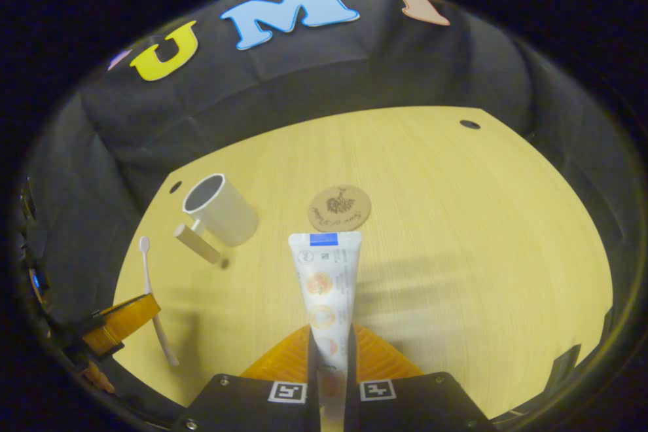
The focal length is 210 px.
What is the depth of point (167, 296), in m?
0.291
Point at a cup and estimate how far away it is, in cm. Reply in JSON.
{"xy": [215, 205], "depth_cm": 23.4}
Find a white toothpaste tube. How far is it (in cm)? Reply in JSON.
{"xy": [325, 252], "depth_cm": 10.5}
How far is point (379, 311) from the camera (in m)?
0.215
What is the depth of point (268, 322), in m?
0.236
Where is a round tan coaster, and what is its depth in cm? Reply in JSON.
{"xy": [340, 207], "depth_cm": 30.8}
